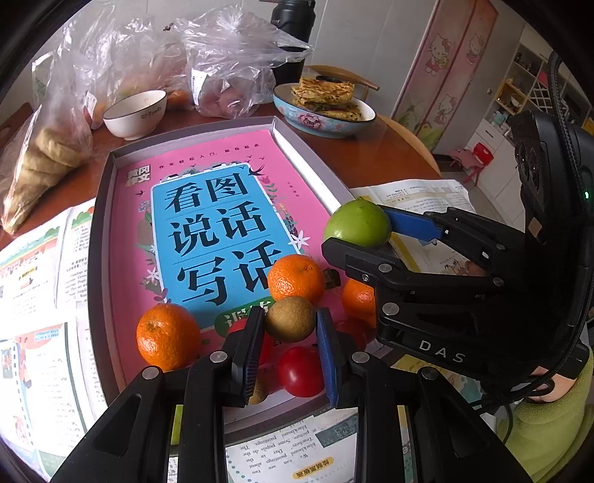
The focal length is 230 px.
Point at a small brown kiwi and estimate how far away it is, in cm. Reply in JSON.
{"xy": [290, 318], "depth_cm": 11.0}
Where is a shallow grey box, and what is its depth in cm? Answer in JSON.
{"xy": [100, 207], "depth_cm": 15.5}
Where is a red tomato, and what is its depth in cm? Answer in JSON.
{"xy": [301, 371], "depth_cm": 11.5}
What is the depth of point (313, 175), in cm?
23.8
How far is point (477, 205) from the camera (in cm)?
184.0
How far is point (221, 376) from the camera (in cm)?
7.4
